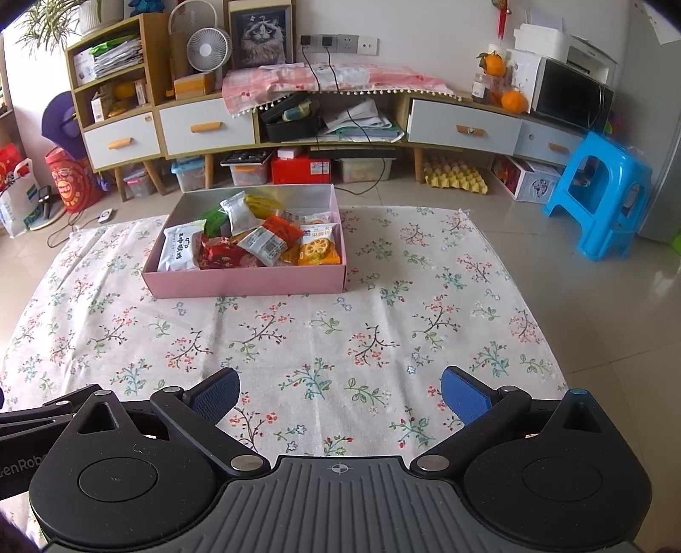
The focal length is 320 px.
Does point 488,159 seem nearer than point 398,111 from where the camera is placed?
No

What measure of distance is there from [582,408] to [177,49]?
1.32m

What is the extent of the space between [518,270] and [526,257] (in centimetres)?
9.4

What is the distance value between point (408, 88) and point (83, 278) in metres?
1.03

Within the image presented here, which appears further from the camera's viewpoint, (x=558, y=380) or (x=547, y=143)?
(x=547, y=143)

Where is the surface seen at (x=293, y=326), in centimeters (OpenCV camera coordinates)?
(-5.1, 3.5, 33.2)

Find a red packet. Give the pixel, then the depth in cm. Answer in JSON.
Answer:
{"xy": [221, 255], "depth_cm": 32.5}

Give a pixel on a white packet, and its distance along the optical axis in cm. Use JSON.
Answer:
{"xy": [181, 248], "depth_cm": 33.5}

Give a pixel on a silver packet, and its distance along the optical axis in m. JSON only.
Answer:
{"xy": [239, 212], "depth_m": 0.375}

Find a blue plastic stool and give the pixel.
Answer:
(602, 194)

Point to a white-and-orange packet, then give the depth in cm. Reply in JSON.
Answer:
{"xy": [267, 240], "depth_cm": 34.3}

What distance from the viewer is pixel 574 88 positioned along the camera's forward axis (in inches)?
30.58

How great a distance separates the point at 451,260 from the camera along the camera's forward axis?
1.362 feet

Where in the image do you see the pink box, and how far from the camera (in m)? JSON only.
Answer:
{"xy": [247, 281], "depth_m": 0.339}

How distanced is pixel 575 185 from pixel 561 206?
130mm

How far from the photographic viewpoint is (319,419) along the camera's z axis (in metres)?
0.26

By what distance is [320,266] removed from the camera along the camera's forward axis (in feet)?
1.10

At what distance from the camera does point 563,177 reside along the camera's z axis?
3.251 feet

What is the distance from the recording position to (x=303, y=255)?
357 millimetres

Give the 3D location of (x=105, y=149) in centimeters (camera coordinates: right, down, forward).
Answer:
(-91.3, -56.0, 88.4)

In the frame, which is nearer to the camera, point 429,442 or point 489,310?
point 429,442

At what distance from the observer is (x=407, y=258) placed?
0.41 m

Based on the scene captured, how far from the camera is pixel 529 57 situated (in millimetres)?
777
